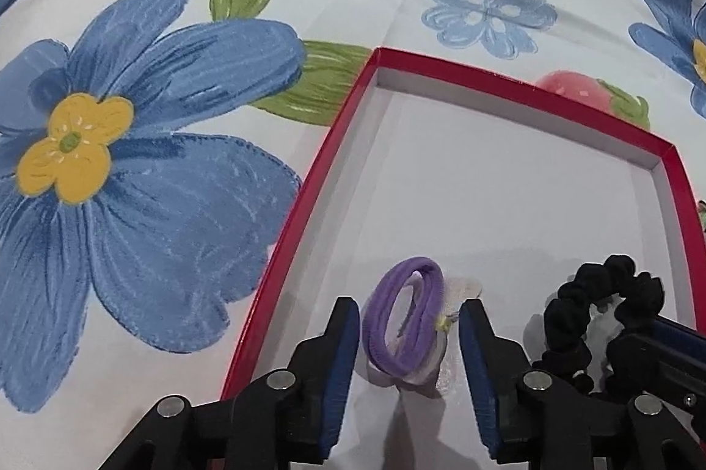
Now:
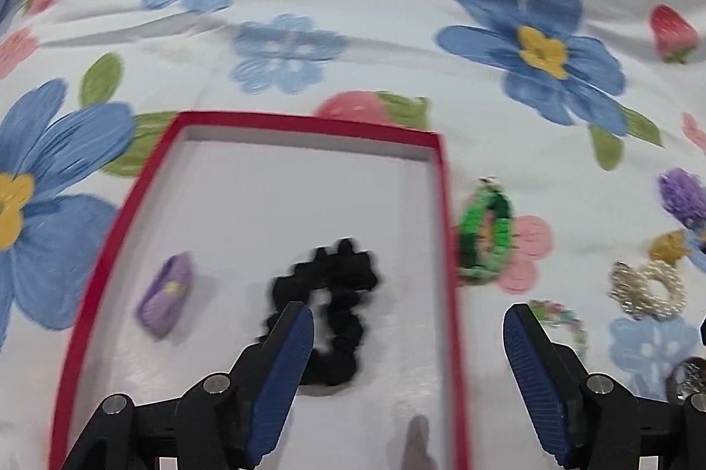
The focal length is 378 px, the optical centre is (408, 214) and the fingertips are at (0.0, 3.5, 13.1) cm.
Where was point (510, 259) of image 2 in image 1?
out of view
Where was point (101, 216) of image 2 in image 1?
[258, 173]
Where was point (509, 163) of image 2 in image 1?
out of view
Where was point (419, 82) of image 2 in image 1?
[627, 78]
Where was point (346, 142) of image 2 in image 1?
[578, 130]
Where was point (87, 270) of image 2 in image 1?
[236, 255]
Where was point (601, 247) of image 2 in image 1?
out of view
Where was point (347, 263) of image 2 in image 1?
[646, 288]
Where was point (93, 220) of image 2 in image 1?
[245, 177]
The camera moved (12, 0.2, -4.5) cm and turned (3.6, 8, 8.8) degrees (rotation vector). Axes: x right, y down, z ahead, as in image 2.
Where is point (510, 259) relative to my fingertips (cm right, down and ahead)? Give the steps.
Match in image 1: out of view, so can't triangulate
Depth ~ 26.0 cm
Right of the camera ~ 7.2 cm
Down from the camera ~ 3.2 cm
Offset = (right, down, depth) - fingertips = (7.2, 3.2, 26.0) - (0.0, 3.5, 13.1) = (7.2, -0.3, 12.9) cm
Between the fingers? no
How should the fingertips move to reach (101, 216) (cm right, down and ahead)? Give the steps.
Match in image 1: (258, 173)
Lens distortion: too large to triangulate
Depth ~ 19.8 cm
Right of the camera ~ -21.4 cm
Down from the camera ~ 0.1 cm
Offset = (right, down, depth) - fingertips = (-21.4, 0.1, 19.8) - (0.0, 3.5, 13.1) = (-21.4, -3.4, 6.7) cm
Between the fingers? no
